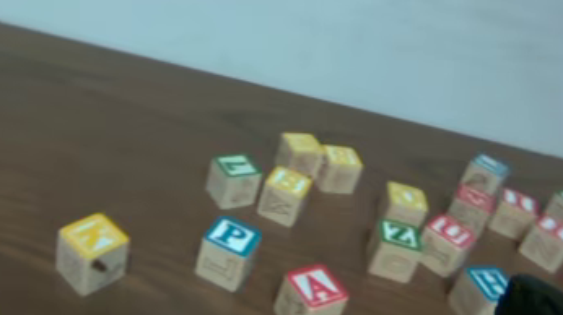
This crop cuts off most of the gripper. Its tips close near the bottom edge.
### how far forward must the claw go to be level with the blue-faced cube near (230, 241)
0.193m.

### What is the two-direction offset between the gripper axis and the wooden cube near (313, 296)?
0.043m to the right, then 0.154m down.

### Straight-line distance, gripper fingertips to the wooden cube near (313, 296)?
0.225m.

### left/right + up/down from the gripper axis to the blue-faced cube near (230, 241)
0.006m to the left, then 0.142m down.

